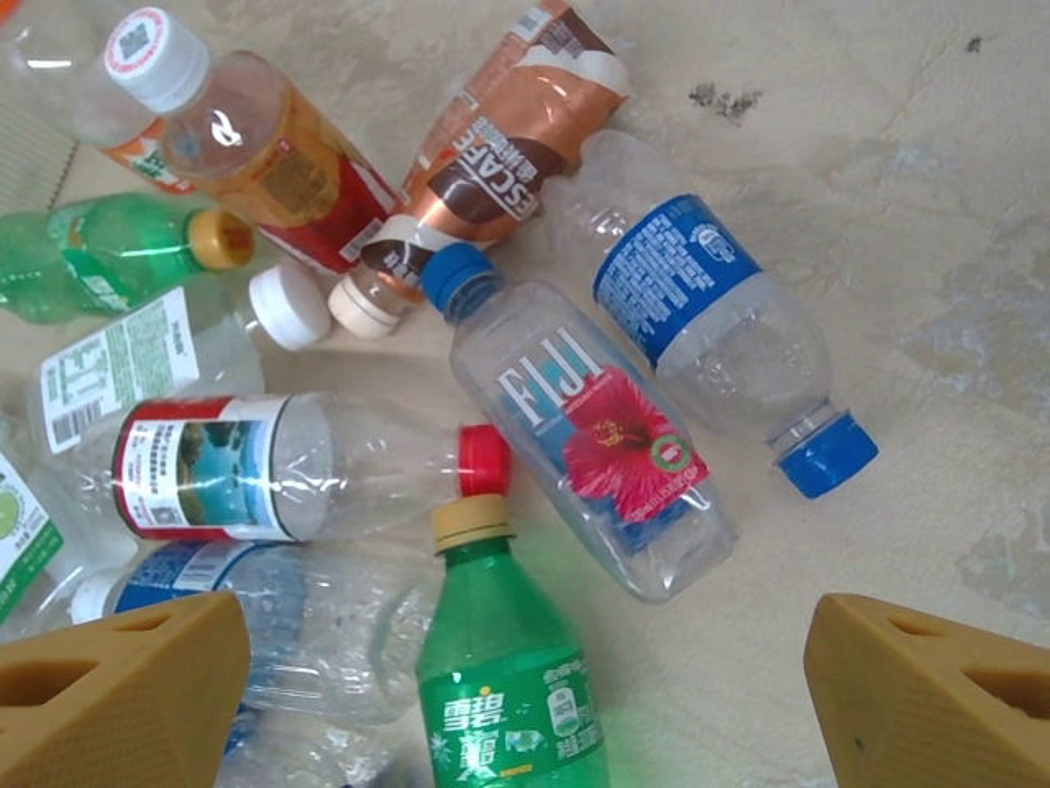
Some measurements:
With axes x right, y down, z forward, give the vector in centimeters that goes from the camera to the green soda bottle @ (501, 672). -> -0.7, 9.3, 21.2
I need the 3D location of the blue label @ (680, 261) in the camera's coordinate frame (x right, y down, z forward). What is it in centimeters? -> 5.6, -4.5, 22.7
